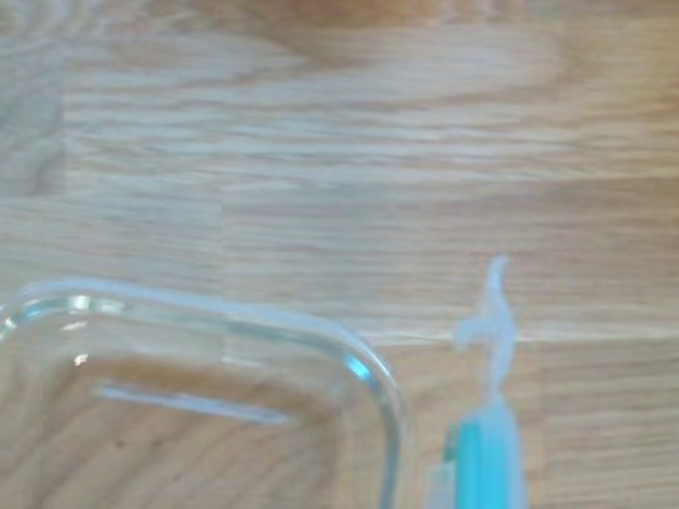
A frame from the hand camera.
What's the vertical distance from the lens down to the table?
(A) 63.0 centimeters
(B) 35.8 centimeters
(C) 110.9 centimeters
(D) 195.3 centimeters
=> B
